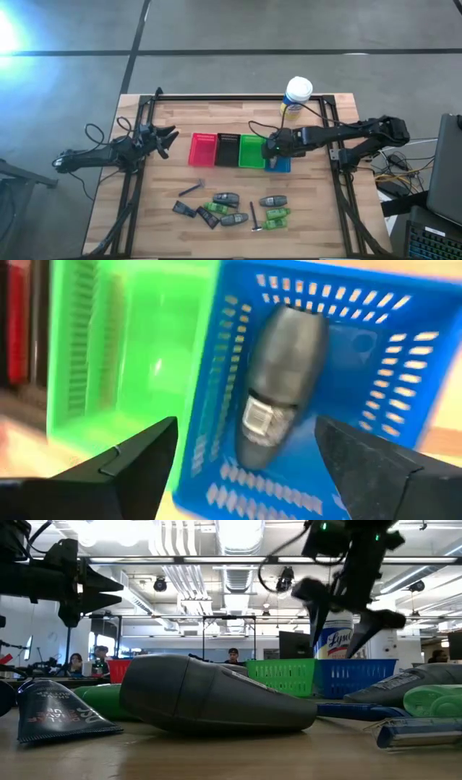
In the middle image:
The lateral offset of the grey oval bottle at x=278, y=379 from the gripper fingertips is 0.7 inches right.
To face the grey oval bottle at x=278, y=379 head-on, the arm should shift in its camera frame up.
